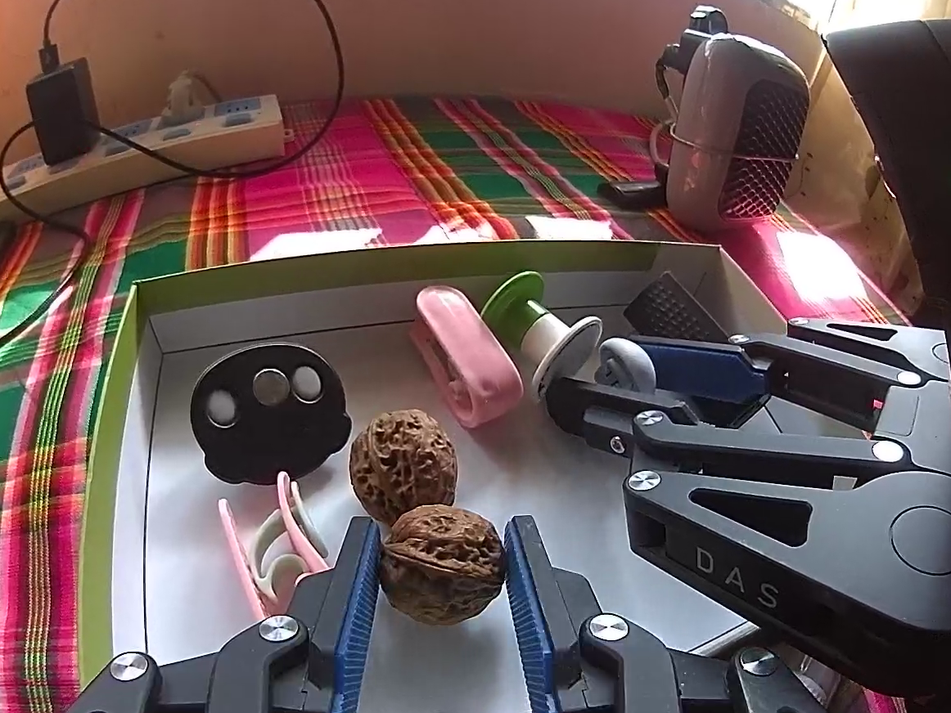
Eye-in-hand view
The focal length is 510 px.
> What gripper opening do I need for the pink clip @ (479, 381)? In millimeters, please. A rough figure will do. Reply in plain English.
Side to side, the width of the pink clip @ (479, 381) is about 24 mm.
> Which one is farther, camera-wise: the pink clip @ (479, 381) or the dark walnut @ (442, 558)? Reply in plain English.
Depth comparison of the pink clip @ (479, 381) and the dark walnut @ (442, 558): the farther is the pink clip.
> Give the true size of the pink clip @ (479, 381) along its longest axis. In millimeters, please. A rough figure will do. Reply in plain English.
At its longest, the pink clip @ (479, 381) measures roughly 49 mm.
